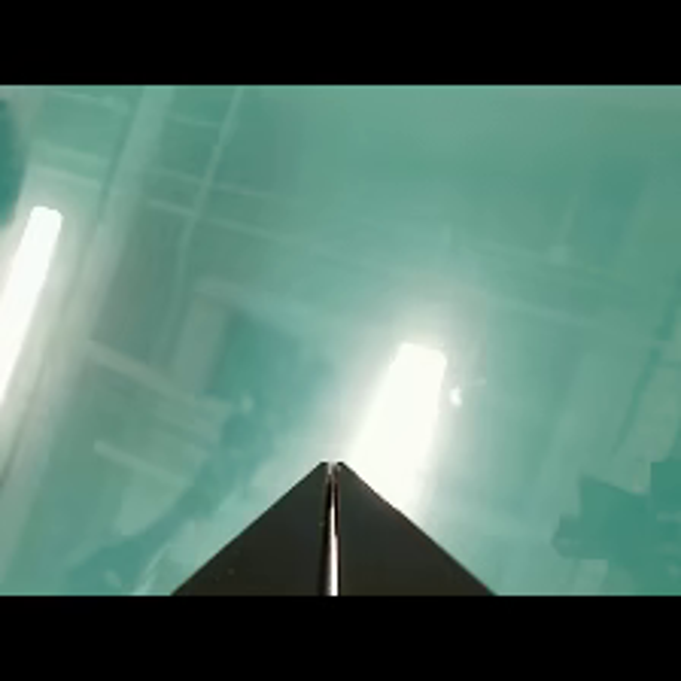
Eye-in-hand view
From where the picture was taken, pixel (399, 566) is about 11.4 centimetres away.
The distance from the camera to pixel (393, 515) is 13.7 centimetres.
Pixel (393, 573) appears at a camera distance of 11.2 centimetres.
The distance from the camera to pixel (281, 548) is 11.9 centimetres.
Pixel (247, 554) is at a depth of 11.7 centimetres.
The real-world distance between pixel (393, 515) and pixel (399, 566) is approximately 2.3 centimetres.
The distance from the camera to pixel (378, 573) comes out to 11.5 centimetres.
A string stretched from pixel (393, 573) to pixel (378, 573) would measure 0.4 centimetres.
